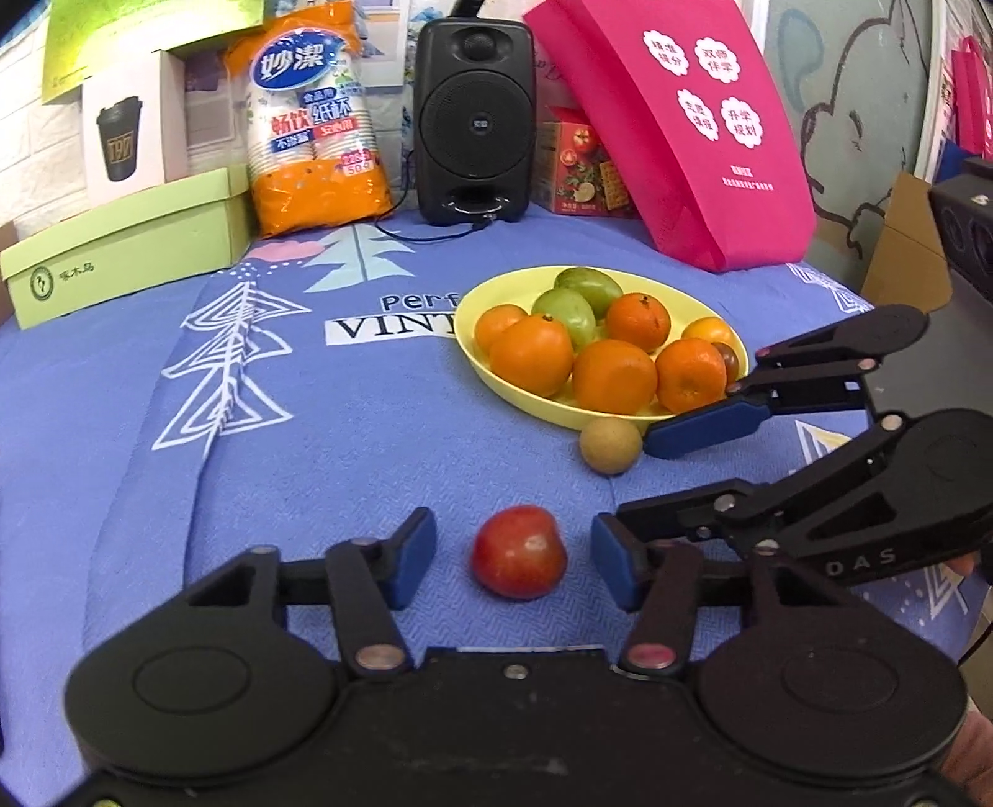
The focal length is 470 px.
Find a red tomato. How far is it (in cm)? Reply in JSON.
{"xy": [519, 550], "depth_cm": 14.0}
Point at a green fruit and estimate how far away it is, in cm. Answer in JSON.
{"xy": [597, 287], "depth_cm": 29.3}
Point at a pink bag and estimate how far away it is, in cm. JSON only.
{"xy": [674, 85], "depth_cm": 41.5}
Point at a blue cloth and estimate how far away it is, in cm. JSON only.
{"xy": [291, 399], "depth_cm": 22.0}
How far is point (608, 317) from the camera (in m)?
0.283
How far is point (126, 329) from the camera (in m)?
0.263
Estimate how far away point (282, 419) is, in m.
0.208
